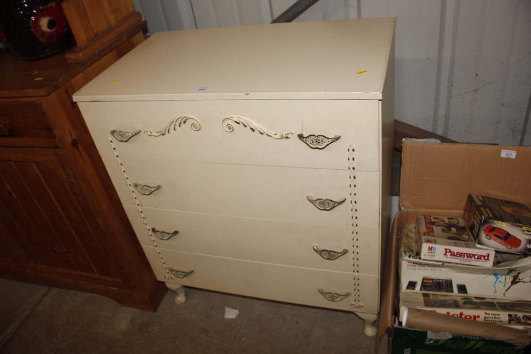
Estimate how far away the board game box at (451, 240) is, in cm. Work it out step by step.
Opposite edges: (417, 241), (494, 250)
Real size ≈ 23.5 cm
Size in pixels = √((494 - 417)² + (250 - 241)²) = 78 px
Focal length ≈ 410 px
Distance from the camera = focal length · real size / size in pixels = 410 · 23.5 / 78 = 123.5 cm
